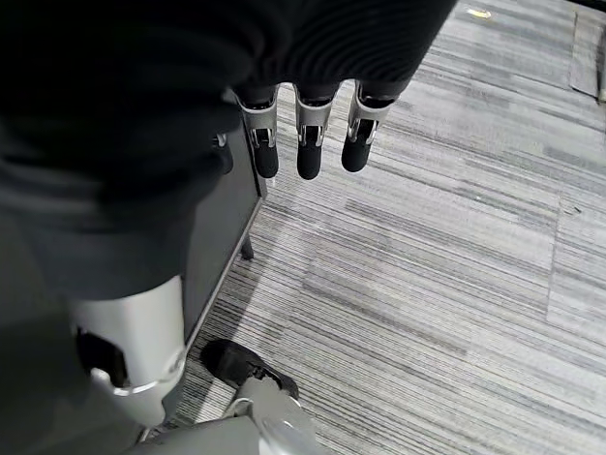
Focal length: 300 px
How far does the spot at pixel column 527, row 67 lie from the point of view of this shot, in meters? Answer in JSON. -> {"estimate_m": 0.819}
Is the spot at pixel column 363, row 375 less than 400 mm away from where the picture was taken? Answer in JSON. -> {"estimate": false}
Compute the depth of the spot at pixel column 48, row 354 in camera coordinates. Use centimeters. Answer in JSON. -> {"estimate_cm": 15.0}
